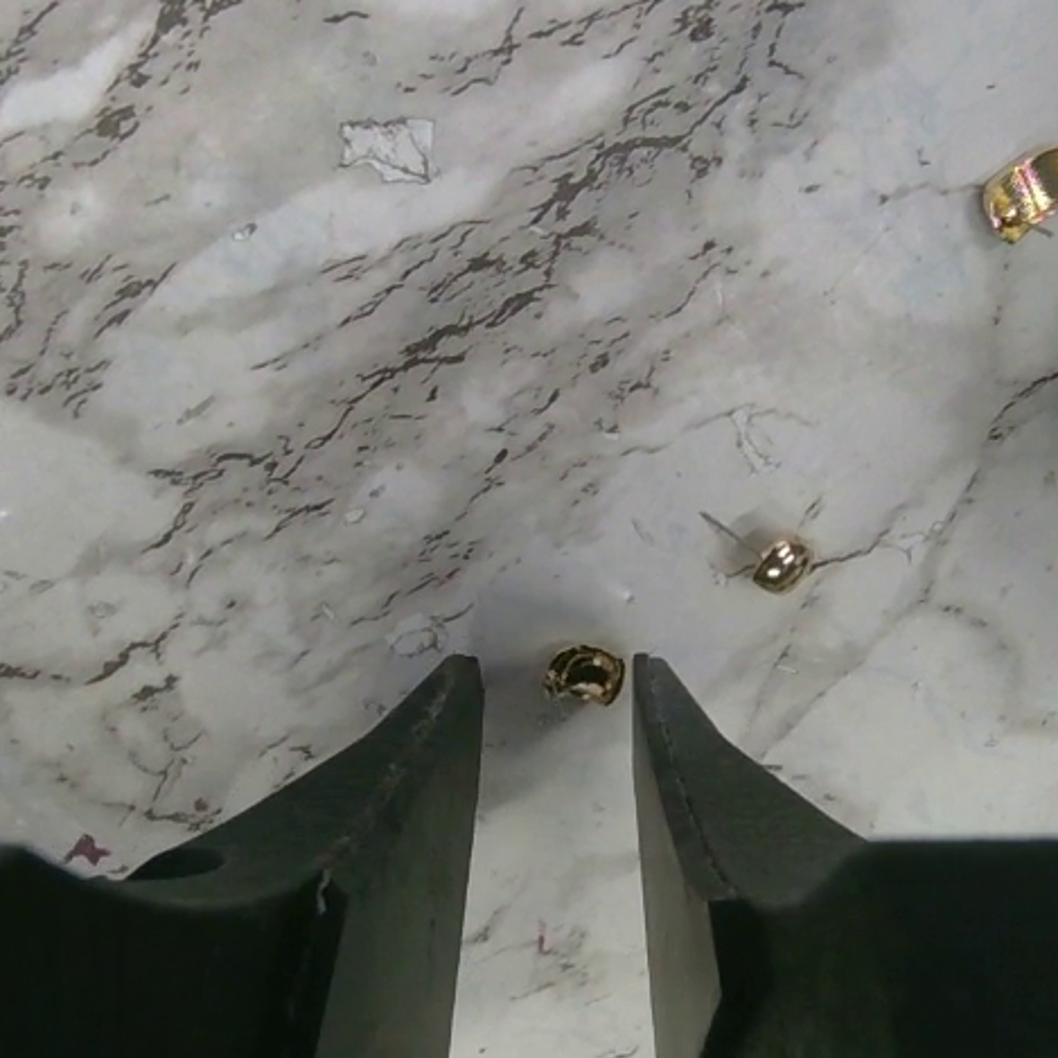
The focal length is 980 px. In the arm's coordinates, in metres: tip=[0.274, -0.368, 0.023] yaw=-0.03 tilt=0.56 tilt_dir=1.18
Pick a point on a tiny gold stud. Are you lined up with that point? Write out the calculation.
Tiny gold stud: pixel (583, 671)
Going straight down, the gripper lands at: (548, 661)
Gap right in the picture ≈ 0.005 m
Gap up in the picture ≈ -0.002 m
Picture right, in the arm's axes = (cos(yaw), sin(yaw)) = (cos(-0.03), sin(-0.03)) = (1.000, -0.030)
Picture up, in the arm's axes = (-sin(yaw), cos(yaw)) = (0.030, 1.000)
Move = gap right * picture right + gap up * picture up = 0.005 * (1.000, -0.030) + (-0.002) * (0.030, 1.000) = (0.005, -0.002) m
New position = tip + move = (0.274, -0.368) + (0.005, -0.002) = (0.279, -0.370) m
Distance to move = sqrt(0.005^2 + (-0.002)^2) = 0.005 m
Lined up (within 0.02 m)? 0.005 < 0.02, so yes
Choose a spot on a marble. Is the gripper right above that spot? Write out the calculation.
Marble: pixel (244, 422)
Going straight down, the gripper lands at: (548, 661)
Gap right in the picture ≈ -0.041 m
Gap up in the picture ≈ 0.040 m
Picture right, in the arm's axes = (cos(yaw), sin(yaw)) = (cos(-0.03), sin(-0.03)) = (1.000, -0.030)
Picture up, in the arm's axes = (-sin(yaw), cos(yaw)) = (0.030, 1.000)
Move = gap right * picture right + gap up * picture up = -0.041 * (1.000, -0.030) + 0.040 * (0.030, 1.000) = (-0.040, 0.041) m
New position = tip + move = (0.274, -0.368) + (-0.040, 0.041) = (0.234, -0.327) m
Distance to move = sqrt((-0.040)^2 + 0.041^2) = 0.057 m
Lined up (within 0.02 m)? 0.057 >= 0.02, so no
